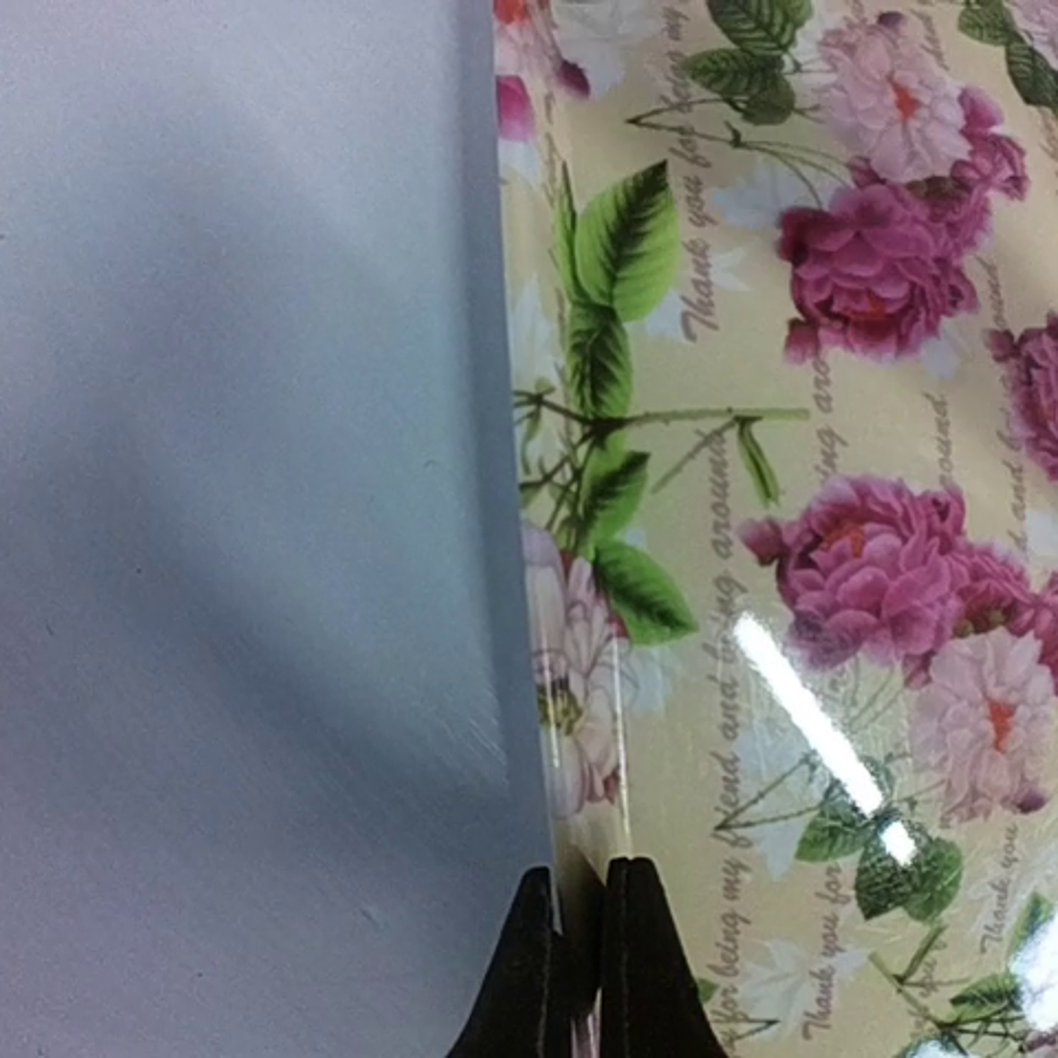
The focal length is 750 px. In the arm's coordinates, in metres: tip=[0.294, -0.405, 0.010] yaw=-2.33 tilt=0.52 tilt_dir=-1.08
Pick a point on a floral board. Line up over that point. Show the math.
Floral board: pixel (920, 530)
Where the gripper would land: (585, 879)
Offset right in the image ≈ 0.049 m
Offset up in the image ≈ 0.050 m
Image right, in the arm's axes = (cos(yaw), sin(yaw)) = (cos(-2.33), sin(-2.33)) = (-0.688, -0.725)
Image up, in the arm's axes = (-sin(yaw), cos(yaw)) = (0.725, -0.688)
Move = offset right × image right + offset up × image up = 0.049 × (-0.688, -0.725) + 0.050 × (0.725, -0.688) = (0.003, -0.070) m
Goal = tip + move = (0.294, -0.405) + (0.003, -0.070) = (0.297, -0.475) m
Distance to move = √(0.003² + (-0.070)²) = 0.070 m
Already lined up (within 0.02 m)? 0.070 ≥ 0.02, so no
